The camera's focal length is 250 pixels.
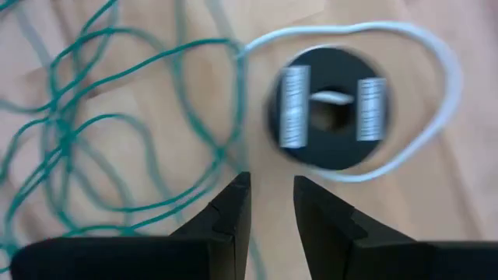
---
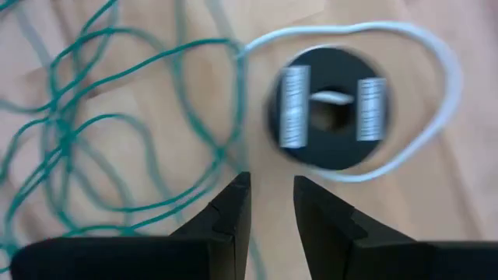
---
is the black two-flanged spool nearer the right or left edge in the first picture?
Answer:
right
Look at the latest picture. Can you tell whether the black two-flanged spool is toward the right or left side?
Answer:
right
